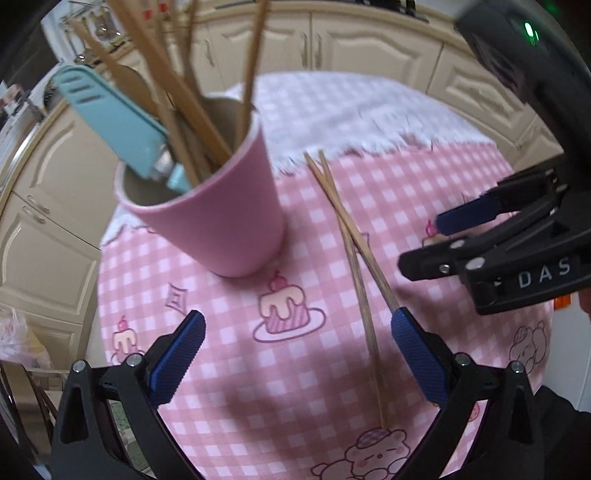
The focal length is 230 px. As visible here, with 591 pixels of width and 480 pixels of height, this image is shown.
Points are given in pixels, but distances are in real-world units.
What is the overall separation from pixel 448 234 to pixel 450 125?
0.205 m

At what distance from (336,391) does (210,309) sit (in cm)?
11.6

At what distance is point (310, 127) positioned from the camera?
22.9 centimetres

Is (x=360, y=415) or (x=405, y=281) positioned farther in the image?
(x=405, y=281)

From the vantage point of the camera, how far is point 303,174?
20.9 cm

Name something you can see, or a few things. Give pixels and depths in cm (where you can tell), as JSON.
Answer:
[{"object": "pink cup", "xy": [222, 207], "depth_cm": 9.0}, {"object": "light blue handled utensil", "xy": [111, 118]}]

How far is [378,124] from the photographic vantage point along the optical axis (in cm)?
22.8

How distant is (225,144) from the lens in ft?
0.383

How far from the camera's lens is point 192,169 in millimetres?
110

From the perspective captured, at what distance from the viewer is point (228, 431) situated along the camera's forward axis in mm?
130

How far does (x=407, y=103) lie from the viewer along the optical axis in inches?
9.83

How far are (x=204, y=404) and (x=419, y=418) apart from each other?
17.5 cm

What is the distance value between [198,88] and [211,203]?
0.241 feet

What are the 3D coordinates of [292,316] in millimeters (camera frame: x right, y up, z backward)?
(-4, -52, -165)

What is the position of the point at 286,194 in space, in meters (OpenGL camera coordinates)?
(-0.011, 0.048, -0.202)

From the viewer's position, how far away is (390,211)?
19.3cm

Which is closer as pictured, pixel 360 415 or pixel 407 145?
pixel 360 415

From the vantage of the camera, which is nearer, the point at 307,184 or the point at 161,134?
the point at 161,134
